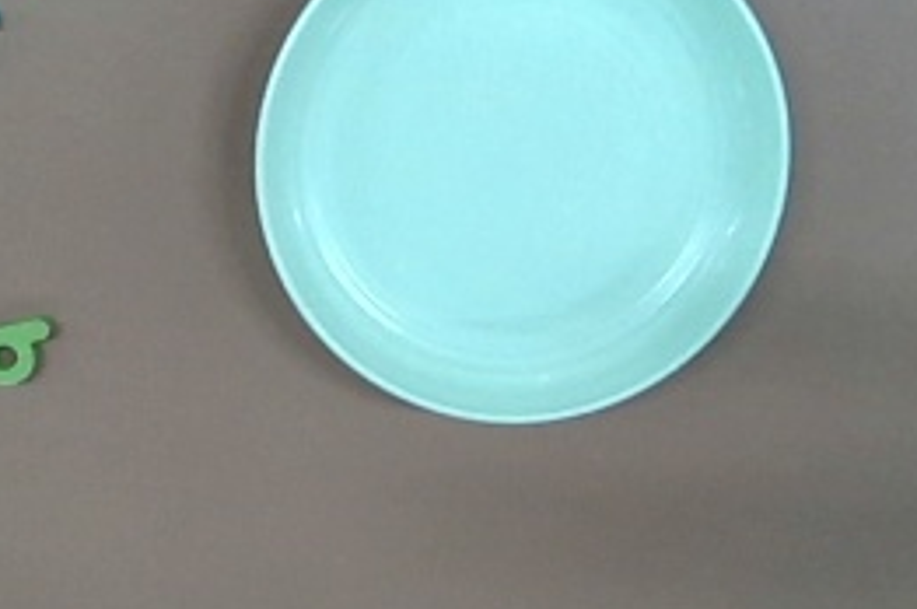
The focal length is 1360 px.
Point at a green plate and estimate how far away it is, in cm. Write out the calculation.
Position in the image: (526, 162)
Edges: (257, 157), (792, 157)
Size in pixels = 792 − 257 = 535 px
Physical size ≈ 19.9 cm
Distance from the camera = focal length × physical size / size in pixels = 1360 × 19.9 / 535 = 50.6 cm
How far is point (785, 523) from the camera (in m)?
0.567
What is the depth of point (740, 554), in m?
0.571
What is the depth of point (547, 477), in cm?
56.2
